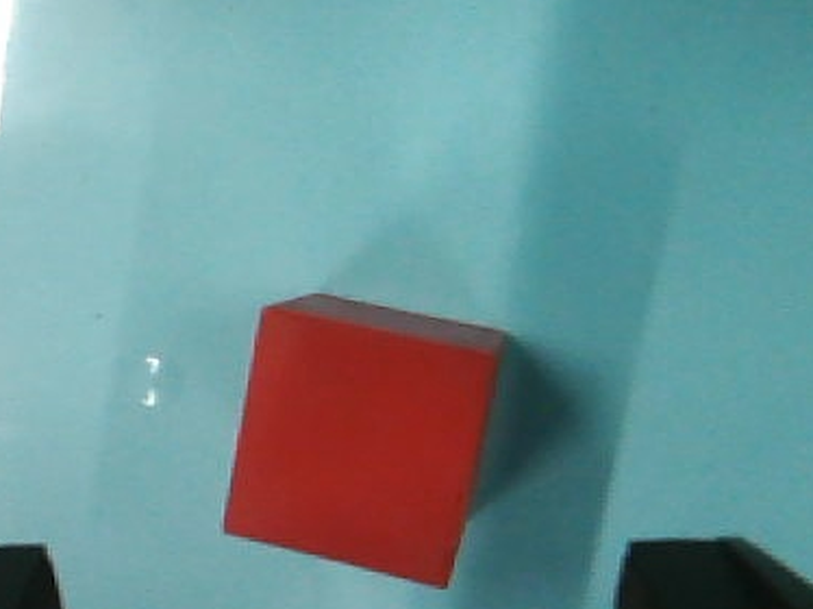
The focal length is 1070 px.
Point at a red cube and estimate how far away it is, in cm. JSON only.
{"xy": [370, 396], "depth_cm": 15.0}
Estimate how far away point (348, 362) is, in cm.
15.0
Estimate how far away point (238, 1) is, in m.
0.199
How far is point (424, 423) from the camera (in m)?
0.148
